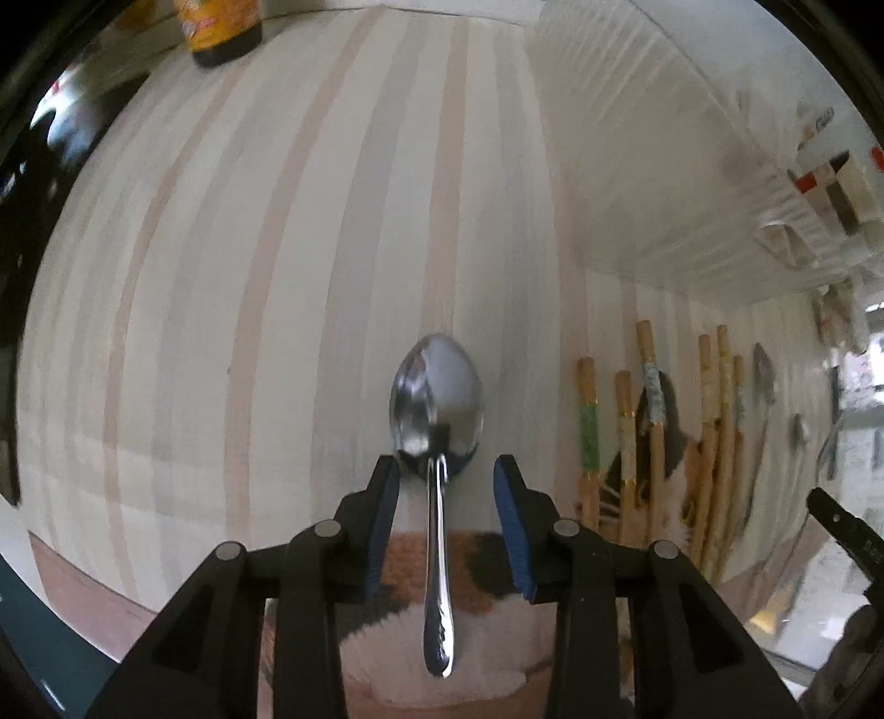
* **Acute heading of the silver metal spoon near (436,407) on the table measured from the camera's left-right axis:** 90 deg
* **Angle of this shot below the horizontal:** 77 deg
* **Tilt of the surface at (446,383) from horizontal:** 11 deg
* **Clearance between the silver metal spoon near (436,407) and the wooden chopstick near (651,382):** 90mm
